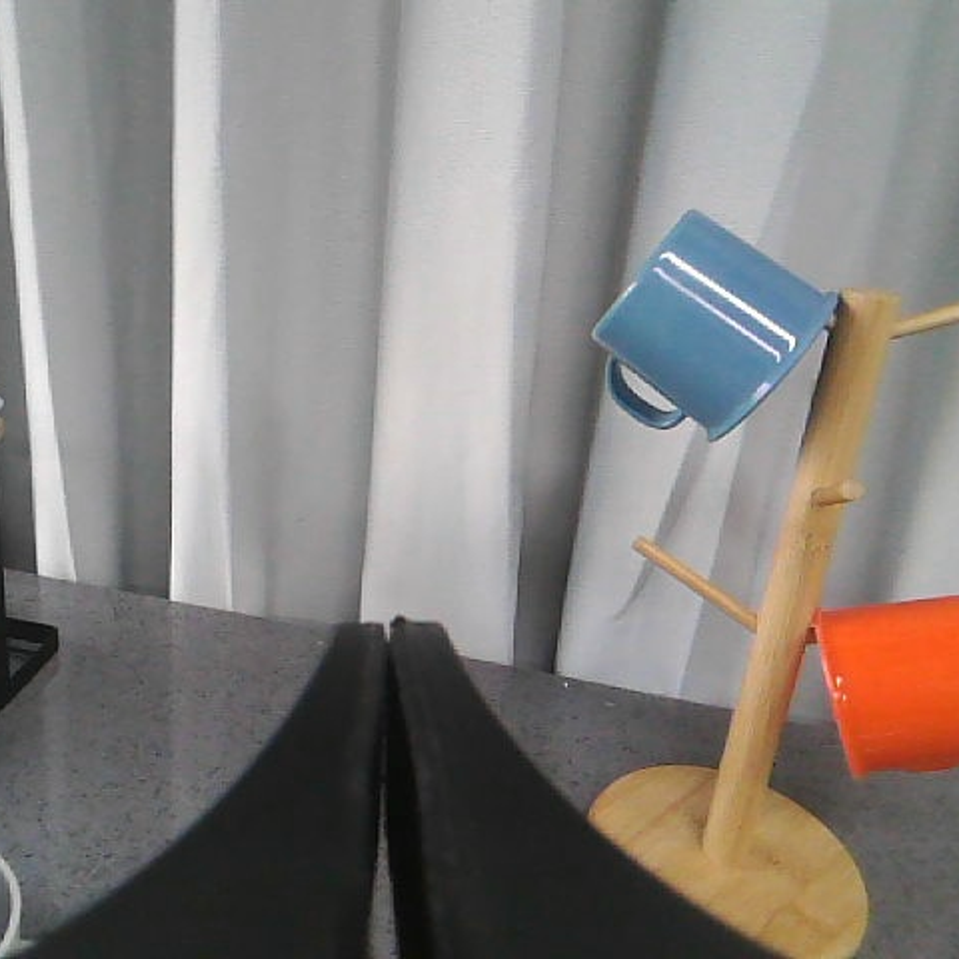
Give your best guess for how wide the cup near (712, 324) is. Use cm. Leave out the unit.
6.5
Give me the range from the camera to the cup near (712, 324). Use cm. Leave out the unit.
37.2
